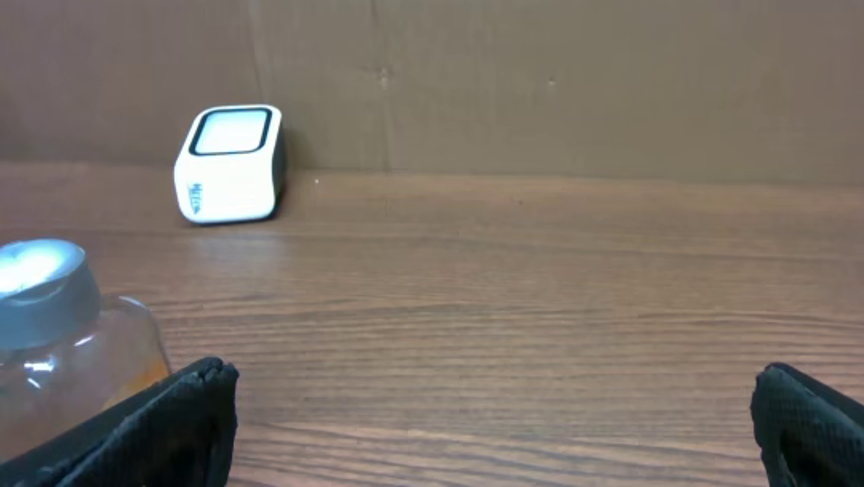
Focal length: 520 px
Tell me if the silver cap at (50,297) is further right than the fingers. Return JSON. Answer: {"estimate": false}
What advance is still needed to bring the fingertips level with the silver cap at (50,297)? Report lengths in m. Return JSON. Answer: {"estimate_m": 0.064}
